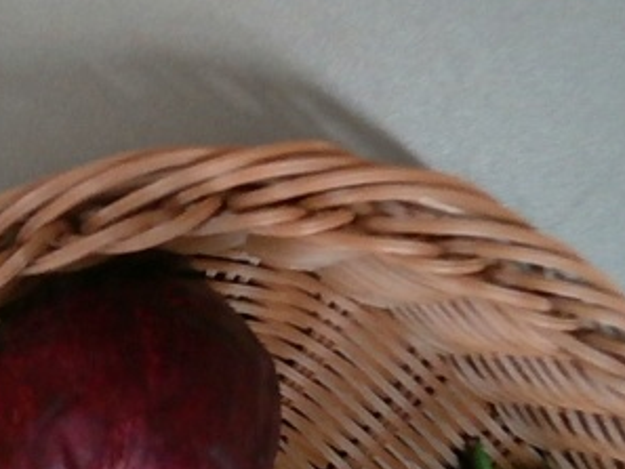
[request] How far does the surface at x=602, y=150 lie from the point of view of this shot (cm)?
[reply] Estimated at 23.9cm.
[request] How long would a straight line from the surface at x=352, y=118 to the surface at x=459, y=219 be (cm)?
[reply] It's about 6.4cm.
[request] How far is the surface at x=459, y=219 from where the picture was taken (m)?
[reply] About 0.166m.
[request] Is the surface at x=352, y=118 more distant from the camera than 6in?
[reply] Yes.
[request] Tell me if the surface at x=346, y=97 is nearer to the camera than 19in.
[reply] Yes.
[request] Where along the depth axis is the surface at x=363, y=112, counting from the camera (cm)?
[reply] That's 22.1cm.
